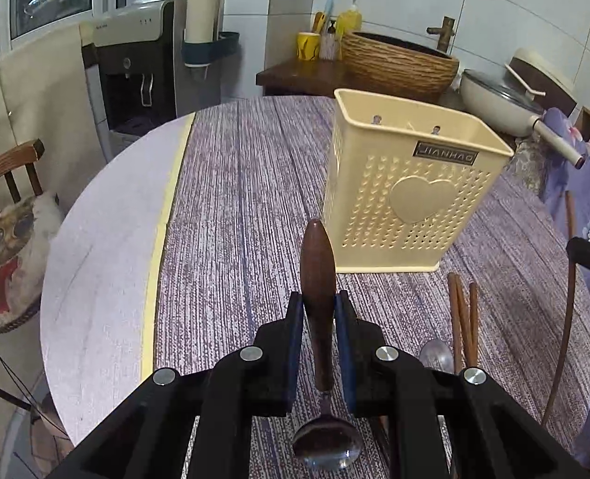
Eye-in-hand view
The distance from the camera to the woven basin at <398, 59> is 59.9 cm.
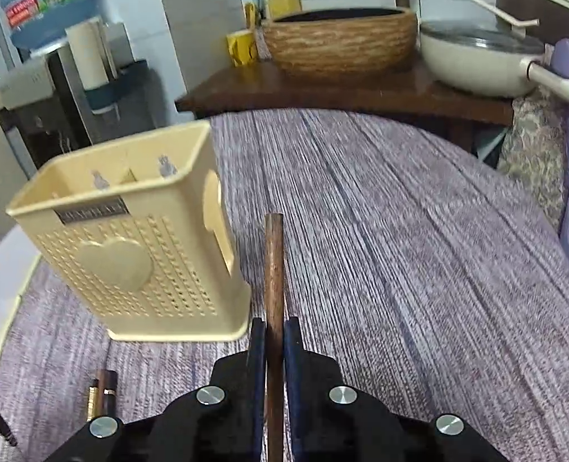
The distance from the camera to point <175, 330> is 26.2 cm.
